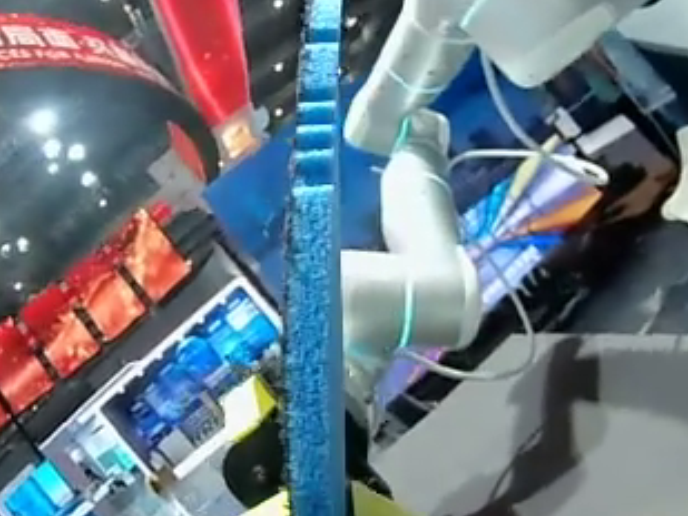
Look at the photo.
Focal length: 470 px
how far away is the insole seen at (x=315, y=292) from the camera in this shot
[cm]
The depth is 7.2 cm.
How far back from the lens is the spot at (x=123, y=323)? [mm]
Roughly 6260 mm from the viewpoint.
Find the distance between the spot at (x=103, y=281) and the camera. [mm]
It's 6343 mm away.
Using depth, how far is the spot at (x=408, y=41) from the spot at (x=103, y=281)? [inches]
271.5 in
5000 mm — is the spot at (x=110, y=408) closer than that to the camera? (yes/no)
No
